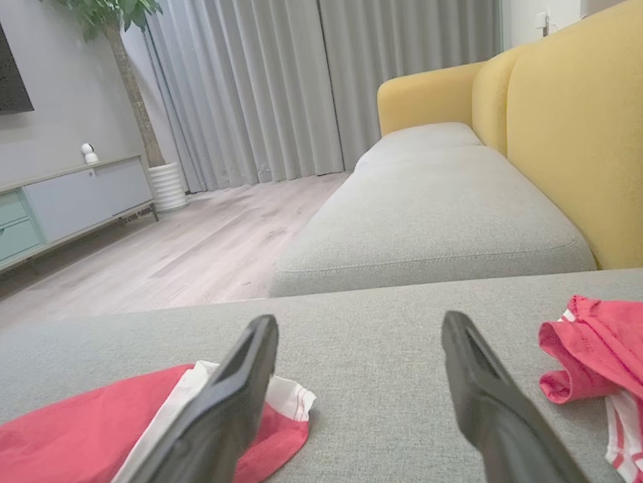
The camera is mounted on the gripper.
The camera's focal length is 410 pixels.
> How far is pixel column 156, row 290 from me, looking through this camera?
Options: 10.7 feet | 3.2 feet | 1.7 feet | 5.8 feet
5.8 feet
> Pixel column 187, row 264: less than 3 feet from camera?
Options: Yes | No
No
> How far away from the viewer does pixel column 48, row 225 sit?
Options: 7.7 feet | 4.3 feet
7.7 feet
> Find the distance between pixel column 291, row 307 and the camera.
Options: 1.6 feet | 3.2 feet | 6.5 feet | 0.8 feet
1.6 feet
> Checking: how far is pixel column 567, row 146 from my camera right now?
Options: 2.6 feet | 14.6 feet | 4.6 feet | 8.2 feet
2.6 feet
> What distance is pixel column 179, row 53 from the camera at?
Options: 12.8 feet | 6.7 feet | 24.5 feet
12.8 feet
